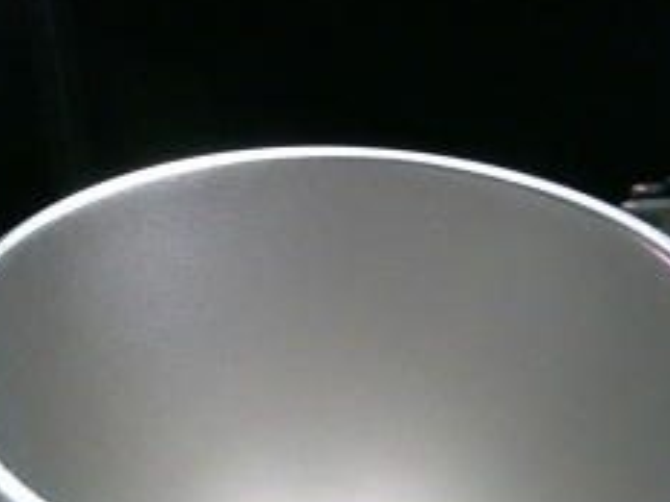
### Range to the point at <1, 36>, in centimeters?
124 cm

### If you measured straight from the point at <1, 36> to the point at <33, 76> with a ruler, what would you get, in centimeters?
10 cm

### What distance is the point at <33, 76> from the camera at, in centimeters?
130 cm

### Estimate how far from the lens the point at <15, 157> is. Give it in centimeters.
136 cm

### Not the pixel distance, the real one: how far is the point at <38, 38> from the point at <15, 157>, in centimeters?
27 cm

